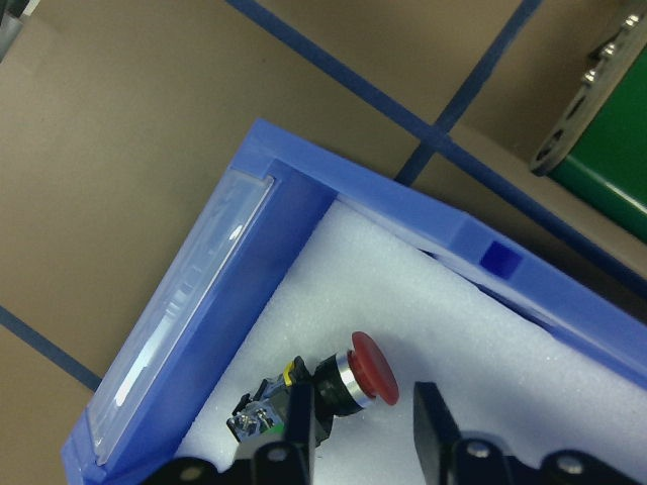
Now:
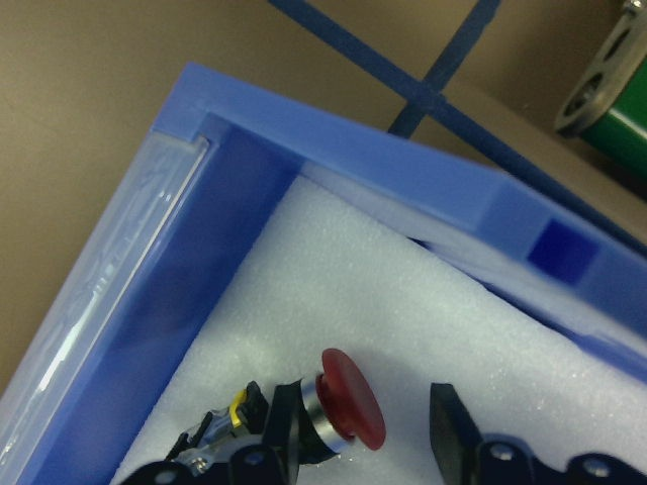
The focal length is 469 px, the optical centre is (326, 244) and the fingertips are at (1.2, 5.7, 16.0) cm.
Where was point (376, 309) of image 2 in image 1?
[393, 303]
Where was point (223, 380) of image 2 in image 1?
[276, 355]
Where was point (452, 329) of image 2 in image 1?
[452, 320]
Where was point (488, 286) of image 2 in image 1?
[481, 287]
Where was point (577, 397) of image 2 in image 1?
[551, 375]
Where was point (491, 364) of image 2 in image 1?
[483, 348]
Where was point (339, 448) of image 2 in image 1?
[365, 403]
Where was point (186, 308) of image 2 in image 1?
[248, 302]
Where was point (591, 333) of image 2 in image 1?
[558, 325]
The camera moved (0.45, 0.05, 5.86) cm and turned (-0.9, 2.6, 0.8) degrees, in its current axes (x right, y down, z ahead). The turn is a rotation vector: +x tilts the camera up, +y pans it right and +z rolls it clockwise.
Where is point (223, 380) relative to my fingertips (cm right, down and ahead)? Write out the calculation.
Match in image 1: (276, 355)
Lens distortion: small
With the camera's turn undone = (276, 355) rotated by (0.9, -2.6, -0.8) degrees = (256, 349)
Disparity in x = 256 - 223 = 33 px
Pixels from centre = 256 - 326 = -70 px
Depth = (focal length × move right - pixels from centre × move ahead) / disparity = (469 × 0.45 - (-70) × 5.86) / 33 = (211.05 - (-410.2)) / 33 = 621.25 / 33 = 18.8 cm
Right of the camera = (x - centre x) × depth / focal length = (223 - 326) × 18.8 / 469 = -4.1 cm
Down from the camera = (y - centre y) × depth / focal length = (380 - 244) × 18.8 / 469 = 5.5 cm
Offset = (right, down, depth) - fingertips = (-4.1, 5.5, 18.8) - (1.2, 5.7, 16.0) = (-5.3, -0.2, 2.8) cm
Between the fingers? no
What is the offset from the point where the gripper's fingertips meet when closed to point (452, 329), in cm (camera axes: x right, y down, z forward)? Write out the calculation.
Match in image 1: (452, 320)
Lens distortion: small
With the camera's turn undone = (452, 320) rotated by (0.9, -2.6, -0.8) degrees = (430, 310)
Disparity in x = 430 - 452 = -22 px
Pixels from centre = 430 - 326 = 104 px
Depth = (focal length × move right - pixels from centre × move ahead) / disparity = (469 × 0.45 - 104 × 5.86) / (-22) = (211.05 - 609.44) / (-22) = -398.39 / (-22) = 18.1 cm
Right of the camera = (x - centre x) × depth / focal length = (452 - 326) × 18.1 / 469 = 4.9 cm
Down from the camera = (y - centre y) × depth / focal length = (329 - 244) × 18.1 / 469 = 3.3 cm
Offset = (right, down, depth) - fingertips = (4.9, 3.3, 18.1) - (1.2, 5.7, 16.0) = (3.7, -2.4, 2.1) cm
Between the fingers? no
